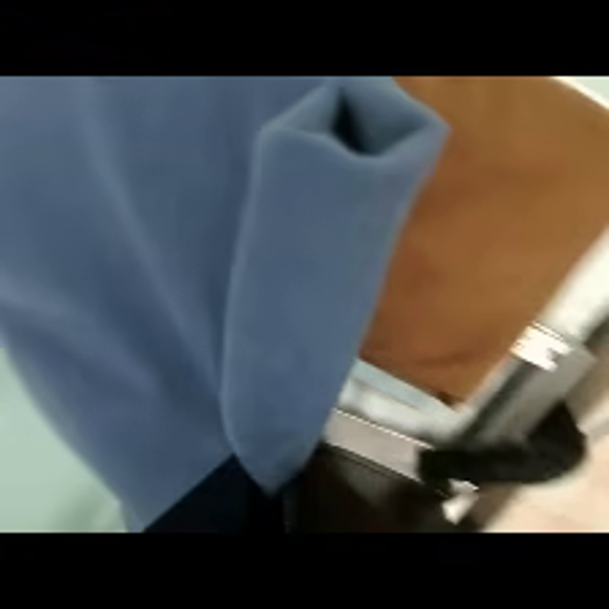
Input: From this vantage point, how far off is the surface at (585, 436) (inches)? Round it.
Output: Close to 18 inches.
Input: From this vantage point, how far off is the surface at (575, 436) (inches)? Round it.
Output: Close to 18 inches.
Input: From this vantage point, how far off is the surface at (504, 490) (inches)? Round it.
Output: Close to 19 inches.
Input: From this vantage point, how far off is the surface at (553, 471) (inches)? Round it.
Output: Close to 19 inches.
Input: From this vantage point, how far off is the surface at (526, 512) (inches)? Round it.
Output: Close to 19 inches.
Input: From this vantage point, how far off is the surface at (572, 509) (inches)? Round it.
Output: Close to 19 inches.
